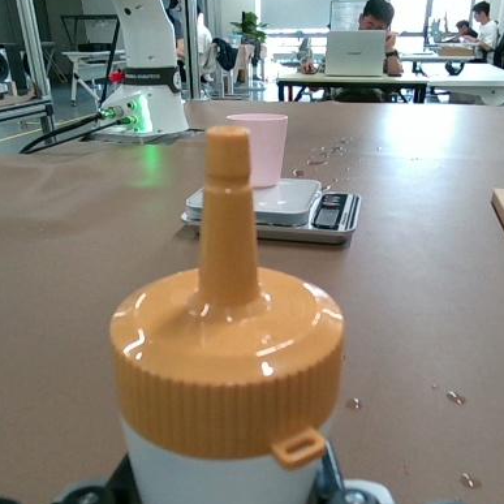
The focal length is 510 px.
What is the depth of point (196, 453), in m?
0.096
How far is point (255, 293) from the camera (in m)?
0.104
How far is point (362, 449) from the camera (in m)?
0.288
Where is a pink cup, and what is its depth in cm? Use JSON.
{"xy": [268, 128], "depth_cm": 59.6}
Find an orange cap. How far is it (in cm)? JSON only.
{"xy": [228, 347], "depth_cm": 9.5}
